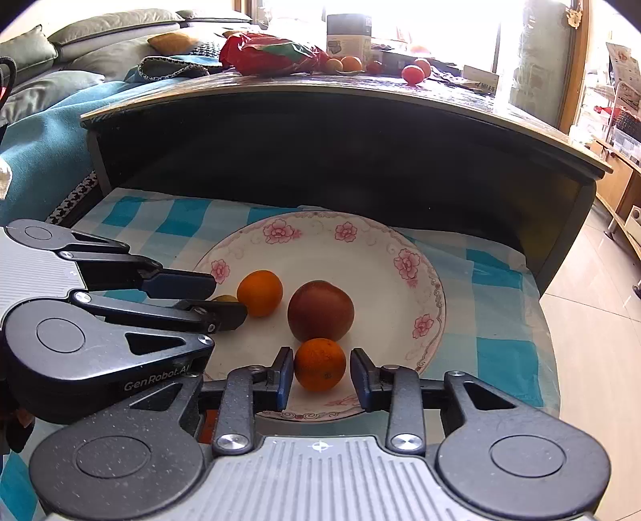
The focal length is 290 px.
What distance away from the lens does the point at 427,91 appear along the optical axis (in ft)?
0.78

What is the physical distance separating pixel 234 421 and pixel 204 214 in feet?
0.91

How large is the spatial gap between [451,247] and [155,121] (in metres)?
0.34

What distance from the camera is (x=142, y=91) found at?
0.39 m

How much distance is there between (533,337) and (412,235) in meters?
0.14

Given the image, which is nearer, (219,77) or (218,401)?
(218,401)

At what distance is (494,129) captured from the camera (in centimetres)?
18.0

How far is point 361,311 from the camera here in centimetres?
20.6

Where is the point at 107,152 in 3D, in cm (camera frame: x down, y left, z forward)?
(-18.6, 30.3, 31.3)

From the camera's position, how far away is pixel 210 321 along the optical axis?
0.457ft

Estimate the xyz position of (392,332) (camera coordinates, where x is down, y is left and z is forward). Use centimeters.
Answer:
(3.2, -4.7, 19.0)

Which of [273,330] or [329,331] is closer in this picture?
[329,331]

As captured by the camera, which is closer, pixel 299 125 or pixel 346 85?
pixel 346 85

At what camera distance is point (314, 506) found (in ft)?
0.13

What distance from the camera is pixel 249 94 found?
0.22m

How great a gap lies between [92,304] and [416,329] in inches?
6.88

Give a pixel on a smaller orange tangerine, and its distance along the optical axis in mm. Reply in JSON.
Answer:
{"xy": [319, 364], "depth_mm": 154}

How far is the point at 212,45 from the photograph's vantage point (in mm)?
891
